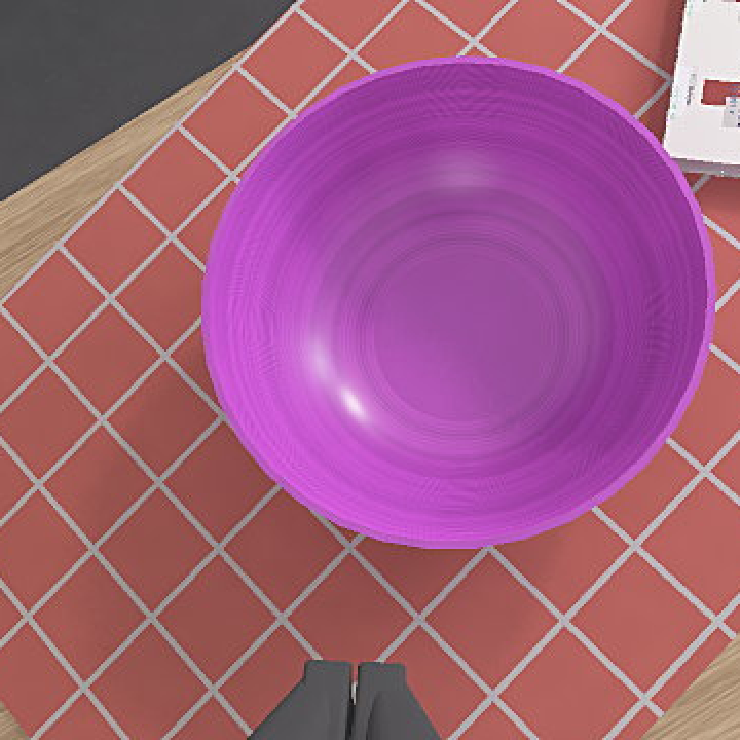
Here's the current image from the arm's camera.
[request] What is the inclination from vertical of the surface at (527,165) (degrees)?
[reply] 39°.
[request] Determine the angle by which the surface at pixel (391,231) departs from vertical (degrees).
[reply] 54°.
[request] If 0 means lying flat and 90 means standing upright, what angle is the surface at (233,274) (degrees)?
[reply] 76°.
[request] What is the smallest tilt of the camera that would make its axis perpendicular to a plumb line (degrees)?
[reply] 74°.
